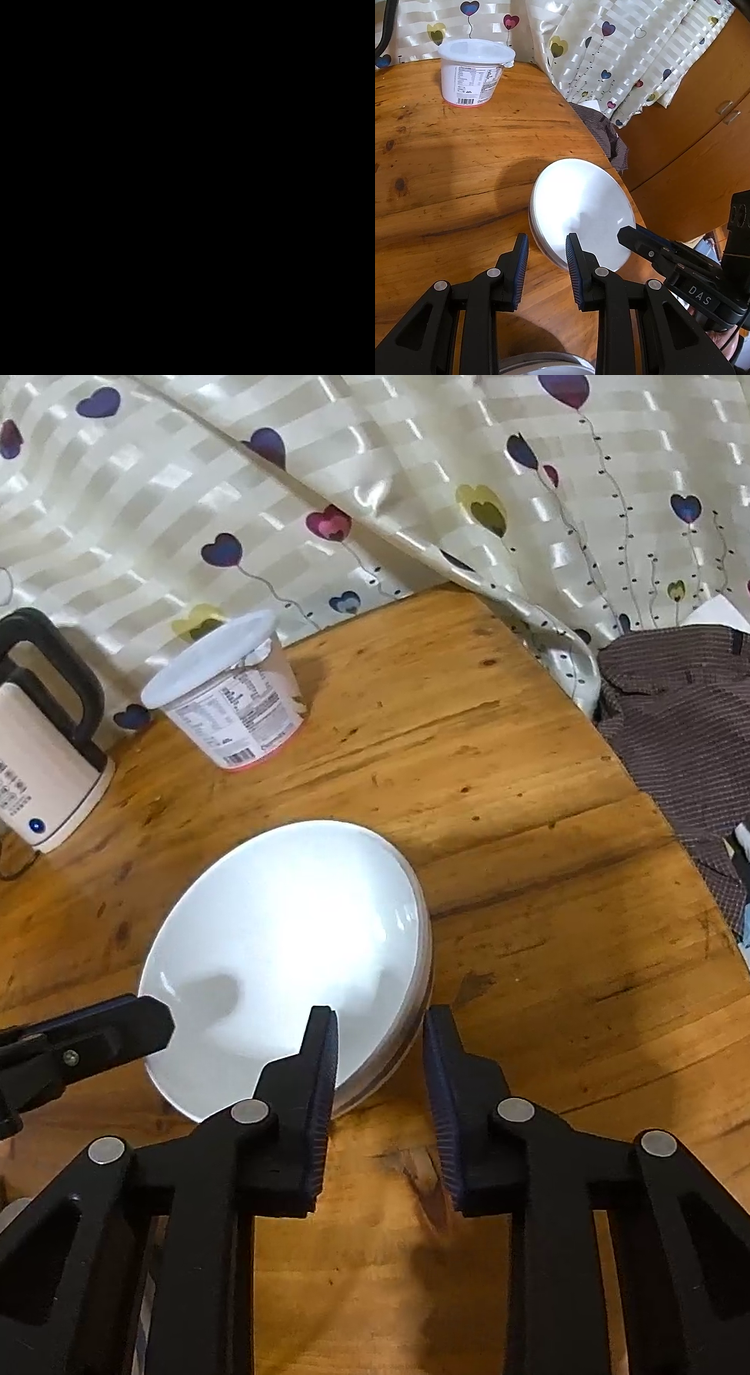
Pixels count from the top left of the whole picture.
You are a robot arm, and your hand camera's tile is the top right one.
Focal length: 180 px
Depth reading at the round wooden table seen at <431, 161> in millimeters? About 158mm
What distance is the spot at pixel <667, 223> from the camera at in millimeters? About 827mm
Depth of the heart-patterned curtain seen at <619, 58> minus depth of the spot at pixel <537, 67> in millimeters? About 144mm
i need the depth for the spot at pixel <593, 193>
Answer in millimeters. About 185mm
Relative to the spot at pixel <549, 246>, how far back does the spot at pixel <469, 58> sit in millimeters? About 30mm
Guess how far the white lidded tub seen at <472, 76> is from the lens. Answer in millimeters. About 177mm
